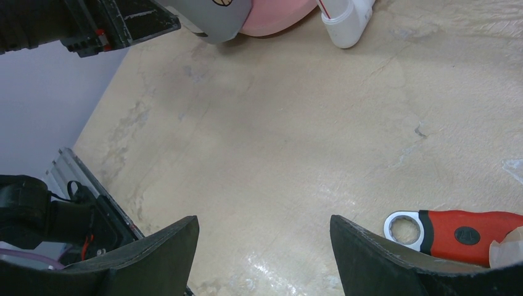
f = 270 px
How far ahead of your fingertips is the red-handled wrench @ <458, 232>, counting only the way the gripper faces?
Still 1.4 centimetres.
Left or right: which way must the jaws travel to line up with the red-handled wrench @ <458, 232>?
The red-handled wrench @ <458, 232>? right.
